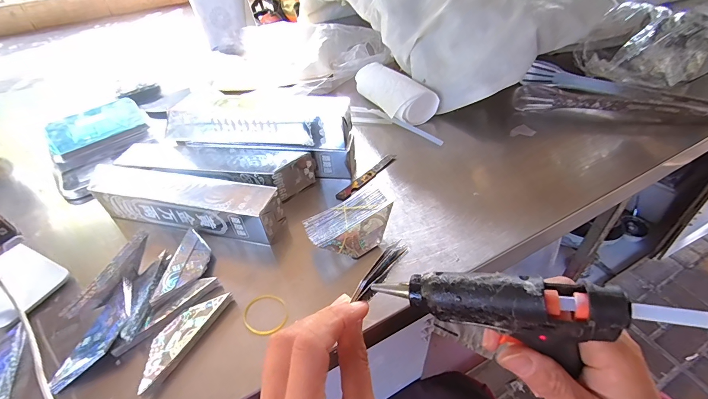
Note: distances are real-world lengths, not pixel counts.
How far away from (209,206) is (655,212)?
1493 millimetres

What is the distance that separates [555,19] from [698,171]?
1.095 metres

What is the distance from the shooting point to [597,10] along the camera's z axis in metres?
0.465

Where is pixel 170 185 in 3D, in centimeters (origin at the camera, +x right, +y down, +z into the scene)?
(-19.1, -1.5, 35.0)

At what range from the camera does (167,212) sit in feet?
1.128

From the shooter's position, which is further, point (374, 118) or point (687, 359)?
point (687, 359)

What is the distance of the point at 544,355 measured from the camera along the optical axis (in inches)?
7.26

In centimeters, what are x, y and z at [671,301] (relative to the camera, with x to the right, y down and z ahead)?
(110.3, 35.6, 116.4)

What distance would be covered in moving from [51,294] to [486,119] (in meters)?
0.574

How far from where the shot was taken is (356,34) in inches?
25.32

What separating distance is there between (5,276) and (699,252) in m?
1.911

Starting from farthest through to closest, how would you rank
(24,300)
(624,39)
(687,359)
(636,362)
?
(687,359) → (624,39) → (24,300) → (636,362)

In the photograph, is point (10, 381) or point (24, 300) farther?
point (24, 300)

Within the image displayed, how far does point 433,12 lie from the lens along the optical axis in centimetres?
46.1

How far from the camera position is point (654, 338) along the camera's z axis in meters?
1.066

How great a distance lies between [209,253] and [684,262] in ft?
5.520

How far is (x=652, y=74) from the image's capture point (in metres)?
0.482

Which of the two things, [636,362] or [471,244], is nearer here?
[636,362]

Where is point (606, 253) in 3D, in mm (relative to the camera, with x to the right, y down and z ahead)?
(835, 178, 1107)

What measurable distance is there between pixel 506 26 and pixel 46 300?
1.946 ft

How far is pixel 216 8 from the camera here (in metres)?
0.634

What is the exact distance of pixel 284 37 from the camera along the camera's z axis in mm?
650

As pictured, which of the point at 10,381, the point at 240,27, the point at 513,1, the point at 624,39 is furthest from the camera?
the point at 240,27
